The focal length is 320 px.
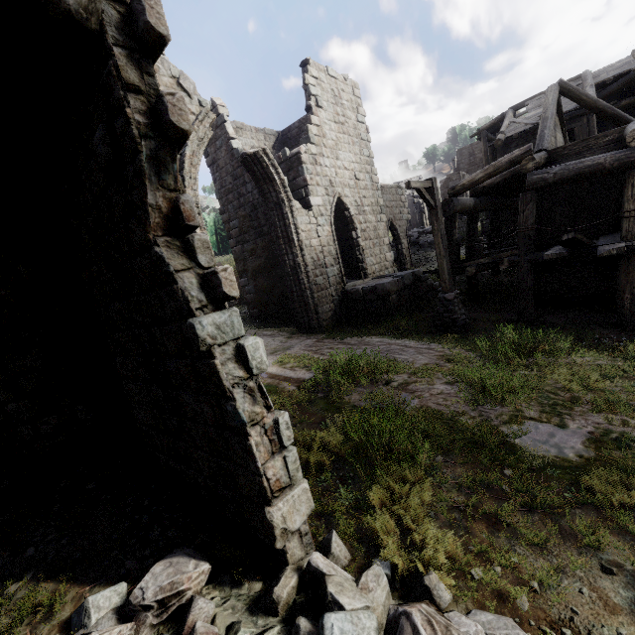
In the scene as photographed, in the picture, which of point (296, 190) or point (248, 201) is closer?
point (296, 190)

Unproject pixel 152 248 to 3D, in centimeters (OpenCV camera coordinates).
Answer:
(-175, -73, 336)

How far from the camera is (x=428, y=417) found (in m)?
5.70

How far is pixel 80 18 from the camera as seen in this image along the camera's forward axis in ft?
8.91

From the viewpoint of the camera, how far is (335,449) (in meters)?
5.03

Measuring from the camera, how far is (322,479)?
4.66 meters

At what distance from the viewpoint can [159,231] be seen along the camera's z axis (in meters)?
3.40

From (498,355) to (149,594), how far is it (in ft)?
23.6

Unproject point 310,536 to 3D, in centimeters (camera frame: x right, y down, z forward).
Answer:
(-8, 243, 353)

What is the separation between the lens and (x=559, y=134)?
1435cm

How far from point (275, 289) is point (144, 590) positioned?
13.0 metres

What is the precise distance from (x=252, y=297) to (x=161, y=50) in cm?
1374

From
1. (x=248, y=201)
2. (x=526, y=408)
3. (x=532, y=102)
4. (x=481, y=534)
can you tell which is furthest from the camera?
(x=532, y=102)

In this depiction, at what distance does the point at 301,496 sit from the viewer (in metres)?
3.41

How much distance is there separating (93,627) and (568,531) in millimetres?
4906

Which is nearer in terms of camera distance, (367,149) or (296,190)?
(296,190)

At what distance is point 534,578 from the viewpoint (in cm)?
292

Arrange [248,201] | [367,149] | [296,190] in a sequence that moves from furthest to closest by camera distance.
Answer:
[367,149], [248,201], [296,190]

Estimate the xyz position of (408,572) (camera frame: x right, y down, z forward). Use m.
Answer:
(0.88, 2.47, 3.07)

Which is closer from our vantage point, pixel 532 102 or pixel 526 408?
pixel 526 408

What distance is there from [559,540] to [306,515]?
2658mm

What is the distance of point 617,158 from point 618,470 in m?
7.82

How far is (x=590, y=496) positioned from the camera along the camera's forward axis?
12.3 ft
